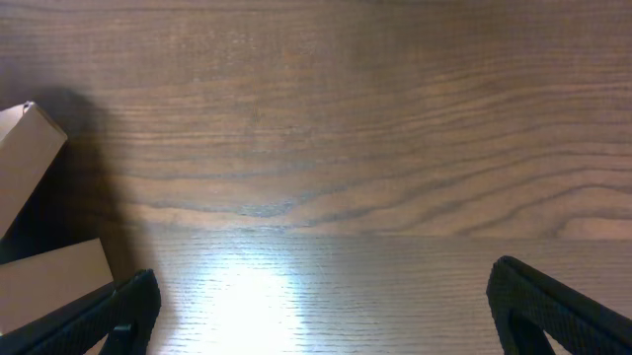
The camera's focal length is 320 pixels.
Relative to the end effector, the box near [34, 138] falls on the left.
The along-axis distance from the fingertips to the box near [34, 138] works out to 176 millimetres.
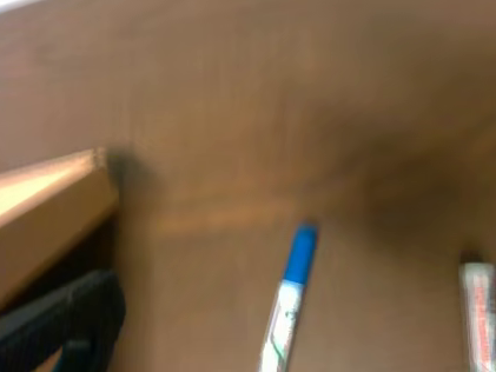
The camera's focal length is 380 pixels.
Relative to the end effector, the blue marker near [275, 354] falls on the left.
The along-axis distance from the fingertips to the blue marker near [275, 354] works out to 90 millimetres.
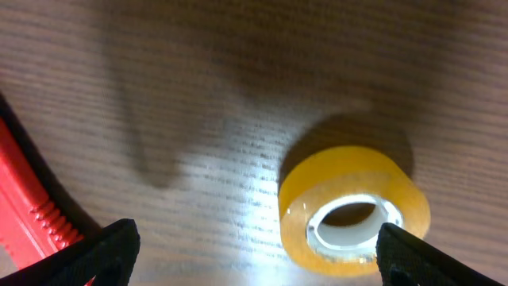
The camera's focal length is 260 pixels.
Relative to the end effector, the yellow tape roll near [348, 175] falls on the right.
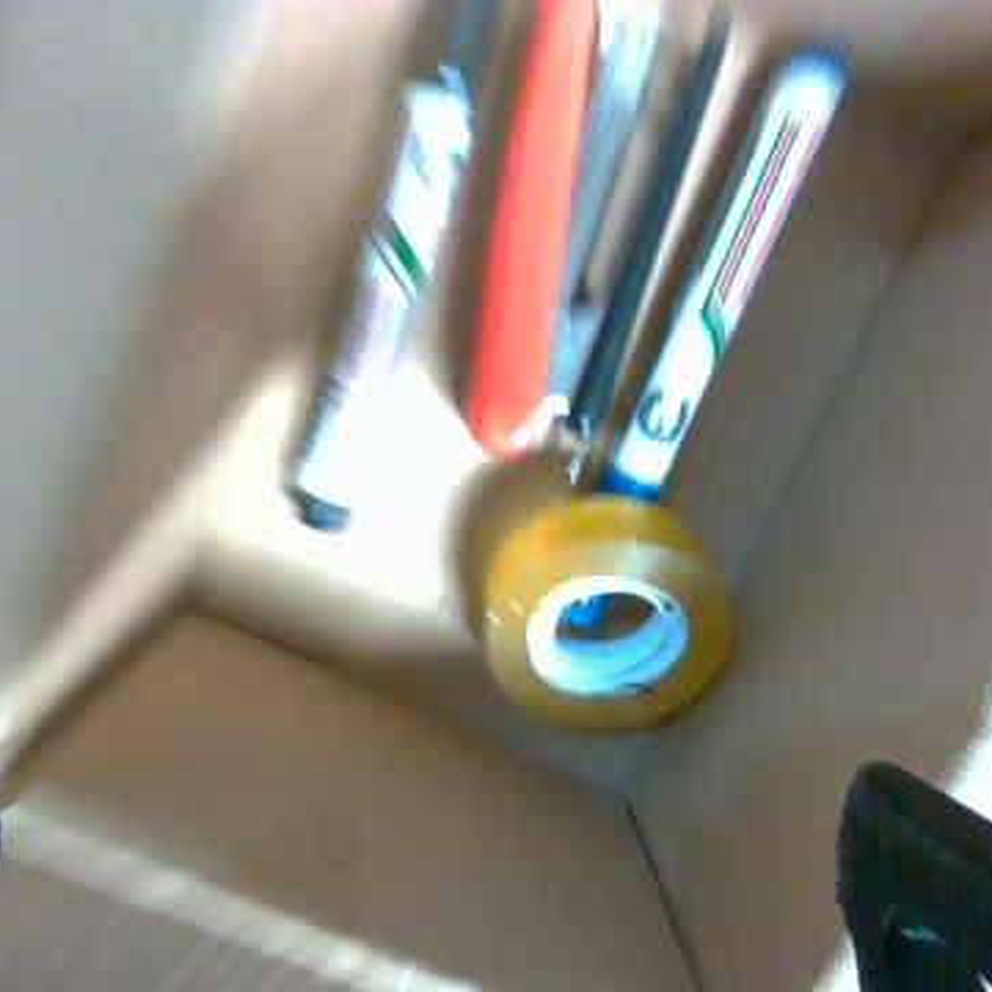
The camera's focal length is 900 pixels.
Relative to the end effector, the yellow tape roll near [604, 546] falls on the right.
